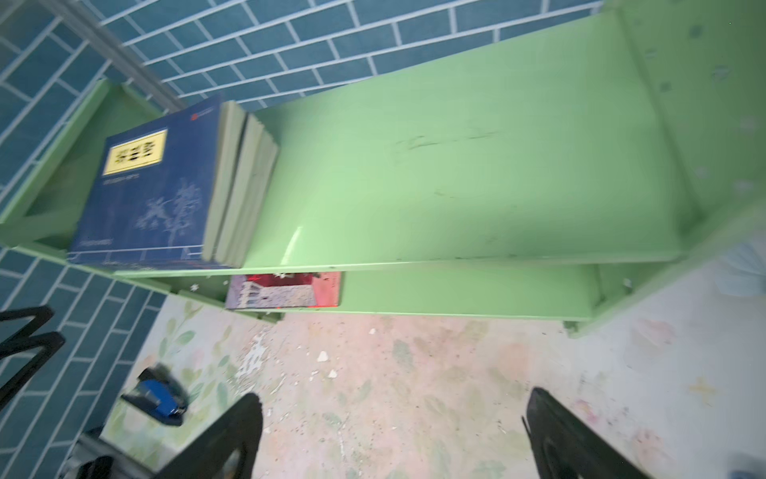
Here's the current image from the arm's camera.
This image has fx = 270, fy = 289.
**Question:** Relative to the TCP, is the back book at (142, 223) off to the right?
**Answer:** no

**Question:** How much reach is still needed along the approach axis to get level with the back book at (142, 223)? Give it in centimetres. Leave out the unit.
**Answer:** 15.9

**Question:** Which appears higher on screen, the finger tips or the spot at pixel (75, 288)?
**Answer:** the spot at pixel (75, 288)

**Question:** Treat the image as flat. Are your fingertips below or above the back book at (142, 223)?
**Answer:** below

